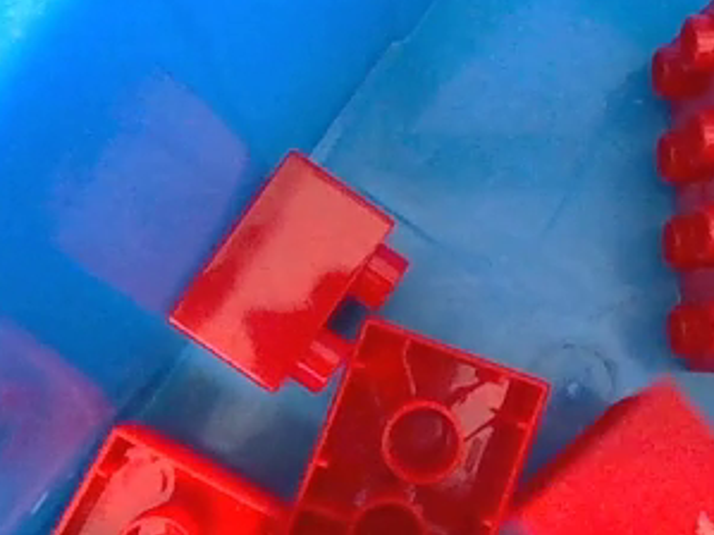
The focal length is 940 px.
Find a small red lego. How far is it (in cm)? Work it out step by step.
Position in the image: (428, 428)
Edge pixels: (319, 445), (502, 515)
Size in the image = sqrt((502 - 319)^2 + (515 - 445)^2) = 196 px
Real size: about 3.0 cm
Depth = focal length * real size / size in the image = 940 * 3.0 / 196 = 14.4 cm
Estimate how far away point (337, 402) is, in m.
0.144
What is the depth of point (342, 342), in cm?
14.6
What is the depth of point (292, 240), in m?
0.143
